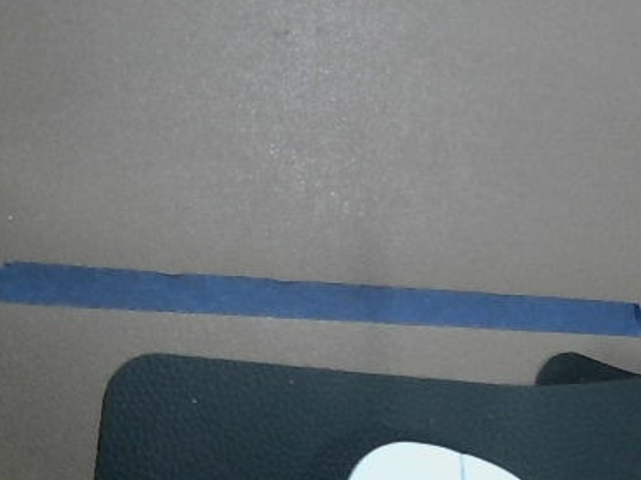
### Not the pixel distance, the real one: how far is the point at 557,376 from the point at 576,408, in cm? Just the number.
1.5

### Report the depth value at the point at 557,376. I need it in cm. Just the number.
20.8

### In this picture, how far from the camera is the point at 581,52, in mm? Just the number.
250

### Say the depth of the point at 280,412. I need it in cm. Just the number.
18.5

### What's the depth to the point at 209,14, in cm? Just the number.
22.1

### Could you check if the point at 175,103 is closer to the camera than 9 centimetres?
no

